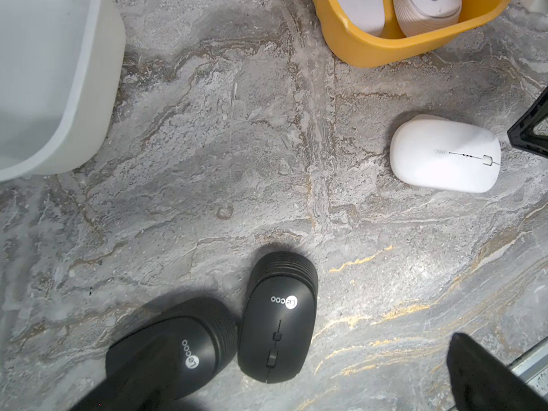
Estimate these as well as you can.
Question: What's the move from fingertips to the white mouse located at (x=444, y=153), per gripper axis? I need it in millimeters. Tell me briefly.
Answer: I'd say 115 mm right, 1 mm up and 181 mm forward.

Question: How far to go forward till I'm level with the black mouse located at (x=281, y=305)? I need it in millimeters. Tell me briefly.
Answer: I'd say 96 mm.

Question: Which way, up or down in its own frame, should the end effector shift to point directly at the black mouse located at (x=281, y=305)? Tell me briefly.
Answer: It's down.

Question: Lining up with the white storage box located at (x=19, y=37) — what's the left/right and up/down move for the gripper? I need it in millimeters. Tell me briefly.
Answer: Correction is 234 mm left and 88 mm up.

